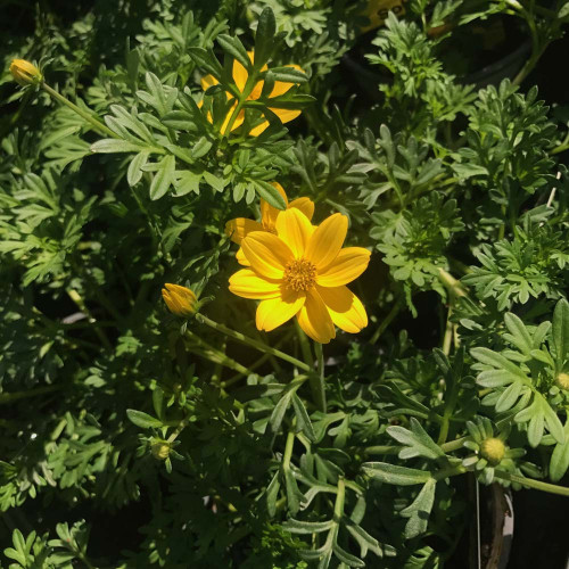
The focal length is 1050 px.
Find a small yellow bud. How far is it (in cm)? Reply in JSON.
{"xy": [179, 299], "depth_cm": 29.7}
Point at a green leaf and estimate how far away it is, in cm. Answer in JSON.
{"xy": [395, 473], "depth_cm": 30.2}
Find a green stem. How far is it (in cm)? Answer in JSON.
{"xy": [253, 343], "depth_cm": 32.9}
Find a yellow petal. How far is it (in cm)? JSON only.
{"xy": [327, 240], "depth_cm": 30.2}
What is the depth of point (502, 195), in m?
0.345
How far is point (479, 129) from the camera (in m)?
0.355
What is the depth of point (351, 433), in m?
0.347
